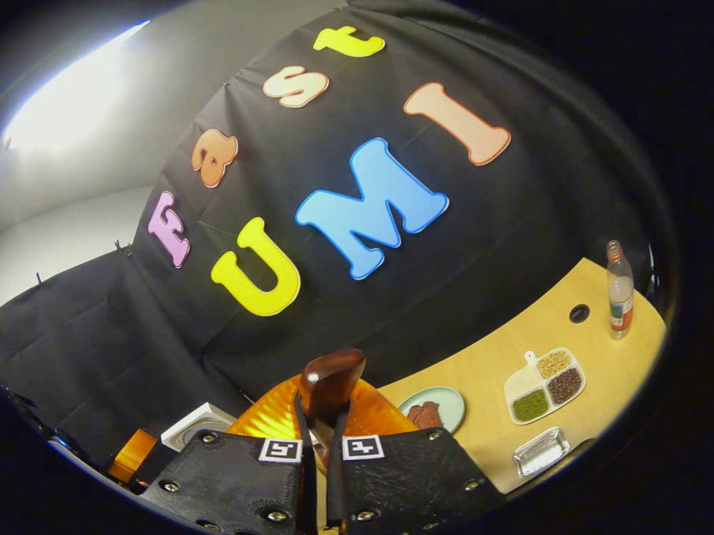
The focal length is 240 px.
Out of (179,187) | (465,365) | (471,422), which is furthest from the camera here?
(179,187)

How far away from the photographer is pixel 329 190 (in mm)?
641

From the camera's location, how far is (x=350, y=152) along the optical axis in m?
0.595

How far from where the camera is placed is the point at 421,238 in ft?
2.035

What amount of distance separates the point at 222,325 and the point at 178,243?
1.372 ft

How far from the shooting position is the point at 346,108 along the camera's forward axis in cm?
55.2

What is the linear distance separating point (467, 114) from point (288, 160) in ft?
1.819

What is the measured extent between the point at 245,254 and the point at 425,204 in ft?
1.948

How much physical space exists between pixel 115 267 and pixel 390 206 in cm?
129.3

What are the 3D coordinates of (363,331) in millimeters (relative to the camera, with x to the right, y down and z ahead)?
(24, 229, 739)

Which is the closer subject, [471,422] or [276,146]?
[471,422]

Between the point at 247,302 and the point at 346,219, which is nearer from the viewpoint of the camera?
the point at 346,219

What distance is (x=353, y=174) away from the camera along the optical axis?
61.2cm

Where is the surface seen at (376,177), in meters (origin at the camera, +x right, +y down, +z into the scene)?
(0.060, -0.274, 0.601)

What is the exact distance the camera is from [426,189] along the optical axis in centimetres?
57.8

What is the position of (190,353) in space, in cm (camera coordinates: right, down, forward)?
(-72.6, 44.1, 80.7)

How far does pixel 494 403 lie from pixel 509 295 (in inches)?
13.75

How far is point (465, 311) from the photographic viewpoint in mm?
641

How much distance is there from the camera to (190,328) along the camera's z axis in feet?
2.731

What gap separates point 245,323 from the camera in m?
0.799

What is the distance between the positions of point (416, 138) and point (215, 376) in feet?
4.151

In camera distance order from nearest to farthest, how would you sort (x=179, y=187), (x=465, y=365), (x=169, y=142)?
(x=465, y=365)
(x=179, y=187)
(x=169, y=142)

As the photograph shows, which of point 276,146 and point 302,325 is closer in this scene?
point 276,146
